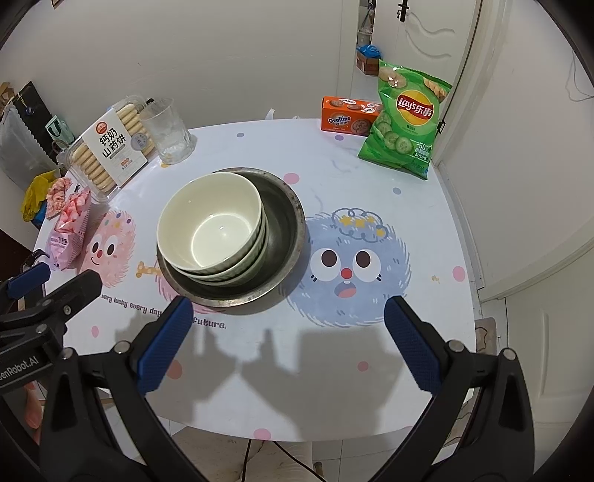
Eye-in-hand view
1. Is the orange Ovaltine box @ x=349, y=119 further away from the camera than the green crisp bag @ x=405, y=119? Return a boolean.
True
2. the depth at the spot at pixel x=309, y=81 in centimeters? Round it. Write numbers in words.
Eighty-four centimetres.
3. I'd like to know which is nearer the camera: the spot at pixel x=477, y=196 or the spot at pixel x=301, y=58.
The spot at pixel x=301, y=58.
